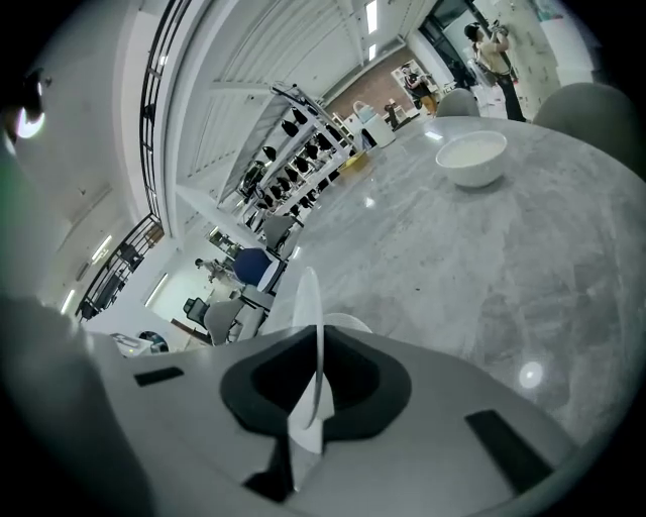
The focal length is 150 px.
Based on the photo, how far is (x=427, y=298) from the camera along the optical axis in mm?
129

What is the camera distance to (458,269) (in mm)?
119

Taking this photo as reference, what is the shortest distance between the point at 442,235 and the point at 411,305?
9.2cm

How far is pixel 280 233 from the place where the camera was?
6.232 feet

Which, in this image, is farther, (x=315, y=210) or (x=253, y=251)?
(x=253, y=251)

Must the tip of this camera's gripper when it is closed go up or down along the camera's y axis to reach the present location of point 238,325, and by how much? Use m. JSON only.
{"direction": "down", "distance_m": 1.465}

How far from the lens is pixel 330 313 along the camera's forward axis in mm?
212

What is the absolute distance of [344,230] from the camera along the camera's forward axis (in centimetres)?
34.6

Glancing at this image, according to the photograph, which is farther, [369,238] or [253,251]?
[253,251]

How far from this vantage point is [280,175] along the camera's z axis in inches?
85.27

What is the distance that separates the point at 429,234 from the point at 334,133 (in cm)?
191.3

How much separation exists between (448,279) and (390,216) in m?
0.157

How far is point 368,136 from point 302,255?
3.839 ft

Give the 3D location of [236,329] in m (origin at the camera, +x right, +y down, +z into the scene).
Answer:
(-1.757, 1.600, 2.686)

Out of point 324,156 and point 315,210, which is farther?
point 324,156

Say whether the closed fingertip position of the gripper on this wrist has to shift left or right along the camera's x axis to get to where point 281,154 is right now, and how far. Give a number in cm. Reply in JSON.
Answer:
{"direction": "left", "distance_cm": 40.1}

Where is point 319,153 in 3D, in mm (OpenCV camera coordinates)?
(-38, -1269, 1780)

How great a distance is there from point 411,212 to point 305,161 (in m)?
2.101

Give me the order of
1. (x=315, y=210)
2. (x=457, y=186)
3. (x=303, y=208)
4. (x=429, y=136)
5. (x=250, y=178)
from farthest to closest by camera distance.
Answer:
(x=303, y=208)
(x=250, y=178)
(x=315, y=210)
(x=429, y=136)
(x=457, y=186)

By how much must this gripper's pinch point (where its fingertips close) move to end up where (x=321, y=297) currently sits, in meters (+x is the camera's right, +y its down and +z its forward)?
(0.005, 0.025, 0.148)

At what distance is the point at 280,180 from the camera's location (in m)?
2.209

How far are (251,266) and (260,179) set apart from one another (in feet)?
3.493

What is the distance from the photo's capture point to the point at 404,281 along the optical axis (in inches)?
6.32

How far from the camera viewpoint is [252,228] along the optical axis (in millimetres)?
2353

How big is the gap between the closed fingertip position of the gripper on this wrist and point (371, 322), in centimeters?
8.6

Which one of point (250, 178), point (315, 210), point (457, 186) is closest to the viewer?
point (457, 186)

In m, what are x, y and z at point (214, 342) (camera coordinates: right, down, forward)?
(-0.959, 0.810, 1.067)
